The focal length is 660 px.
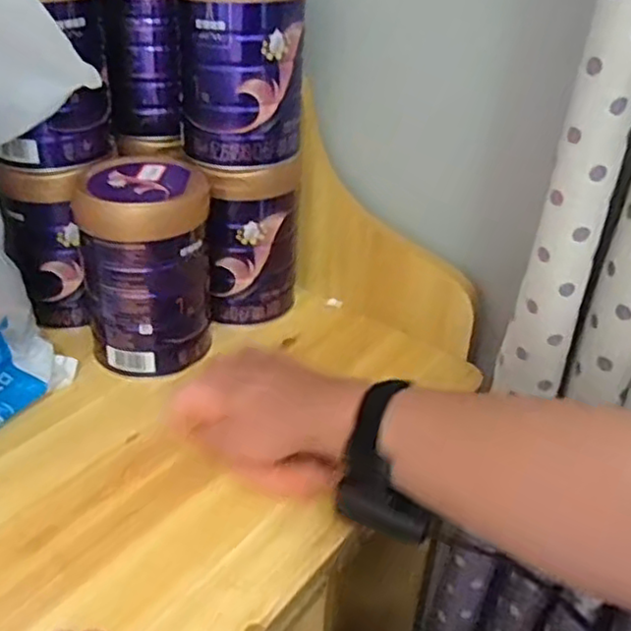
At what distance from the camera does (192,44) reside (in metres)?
0.591

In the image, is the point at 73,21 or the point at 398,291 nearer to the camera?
the point at 73,21

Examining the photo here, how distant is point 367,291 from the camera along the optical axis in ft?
2.533

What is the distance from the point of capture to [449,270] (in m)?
0.687

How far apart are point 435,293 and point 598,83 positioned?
314 mm

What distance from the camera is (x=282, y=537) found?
51.1 cm

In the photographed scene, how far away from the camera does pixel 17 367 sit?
2.004 feet

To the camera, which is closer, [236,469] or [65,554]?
[65,554]

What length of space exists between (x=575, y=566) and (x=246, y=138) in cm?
44.1

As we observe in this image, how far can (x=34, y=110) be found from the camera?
1.767ft

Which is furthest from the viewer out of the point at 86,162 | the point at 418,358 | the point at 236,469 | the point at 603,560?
the point at 418,358

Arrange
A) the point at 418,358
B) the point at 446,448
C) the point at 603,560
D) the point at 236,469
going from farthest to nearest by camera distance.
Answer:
the point at 418,358 > the point at 236,469 > the point at 446,448 > the point at 603,560

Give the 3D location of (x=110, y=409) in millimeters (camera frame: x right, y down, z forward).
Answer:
(-195, 89, 621)

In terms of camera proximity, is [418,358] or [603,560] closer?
[603,560]

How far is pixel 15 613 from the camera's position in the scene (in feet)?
1.475

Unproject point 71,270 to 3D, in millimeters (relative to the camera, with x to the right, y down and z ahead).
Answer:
(-259, -47, 678)

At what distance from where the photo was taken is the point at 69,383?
64.5cm

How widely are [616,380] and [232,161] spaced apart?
382mm

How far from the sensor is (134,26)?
64.5 centimetres

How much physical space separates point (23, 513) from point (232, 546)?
0.554 feet

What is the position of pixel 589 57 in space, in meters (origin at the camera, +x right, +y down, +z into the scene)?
(0.169, -0.161, 0.417)

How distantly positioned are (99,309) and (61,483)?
167 millimetres

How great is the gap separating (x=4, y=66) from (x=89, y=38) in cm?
14.1
